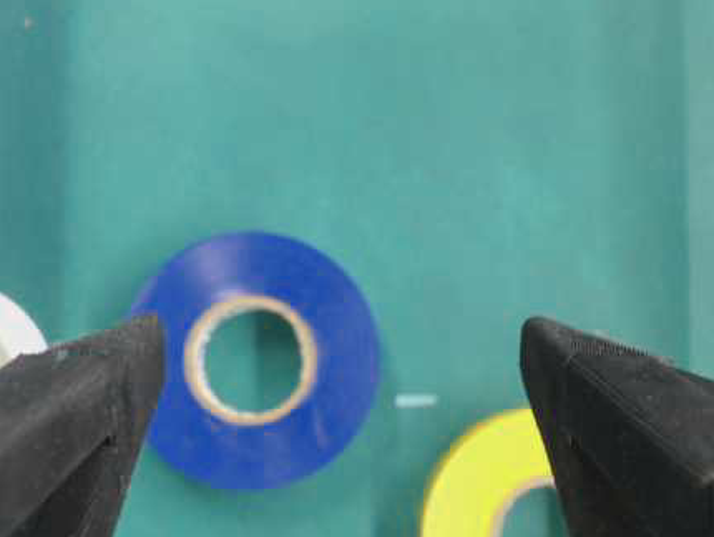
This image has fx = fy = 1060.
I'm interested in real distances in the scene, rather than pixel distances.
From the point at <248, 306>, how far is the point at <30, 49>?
11.3 cm
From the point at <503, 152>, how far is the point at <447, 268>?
4.1 cm
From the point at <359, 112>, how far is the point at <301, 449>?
10.8 cm
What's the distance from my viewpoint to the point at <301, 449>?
30.3 cm
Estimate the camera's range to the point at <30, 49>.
33.8 cm
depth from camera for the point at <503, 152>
33.5 cm
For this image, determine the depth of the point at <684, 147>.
33.6 cm
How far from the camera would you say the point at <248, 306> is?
31.1 cm
